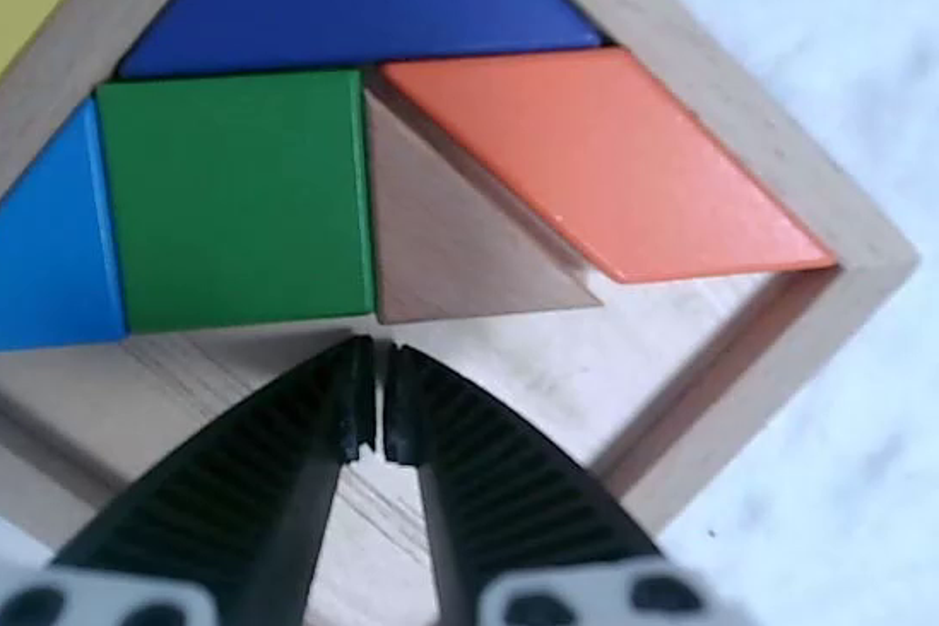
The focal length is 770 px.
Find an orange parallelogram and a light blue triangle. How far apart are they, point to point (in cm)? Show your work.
Orange parallelogram: pixel (614, 159), depth: about 11.4 cm
Light blue triangle: pixel (24, 269), depth: about 10.8 cm
Difference in the image plane: about 8.6 cm
Depth difference = 11.4 - 10.8 = 0.6 cm
Distance = sqrt(difference in the image plane^2 + depth difference^2) = sqrt(8.6^2 + 0.6^2) = 8.6 cm
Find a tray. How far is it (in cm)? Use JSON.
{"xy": [700, 72], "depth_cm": 11.4}
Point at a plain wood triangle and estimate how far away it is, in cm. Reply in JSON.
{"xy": [443, 245], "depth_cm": 11.3}
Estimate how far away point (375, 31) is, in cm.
10.7
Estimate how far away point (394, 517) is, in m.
0.130
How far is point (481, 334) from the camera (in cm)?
12.6
